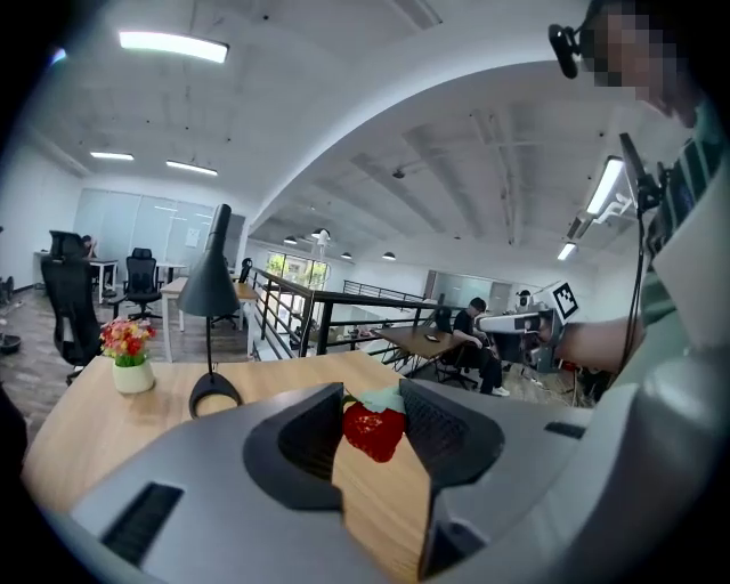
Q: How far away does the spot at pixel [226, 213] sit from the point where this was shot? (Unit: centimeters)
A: 36.3 centimeters
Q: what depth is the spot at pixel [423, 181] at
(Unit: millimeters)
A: 3370 millimeters
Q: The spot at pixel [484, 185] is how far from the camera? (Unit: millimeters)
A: 2742 millimeters
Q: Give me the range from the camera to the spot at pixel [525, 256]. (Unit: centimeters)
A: 422.5 centimeters
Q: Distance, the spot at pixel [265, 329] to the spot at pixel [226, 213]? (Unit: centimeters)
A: 214.0 centimeters
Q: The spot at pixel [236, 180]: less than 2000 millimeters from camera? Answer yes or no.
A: no
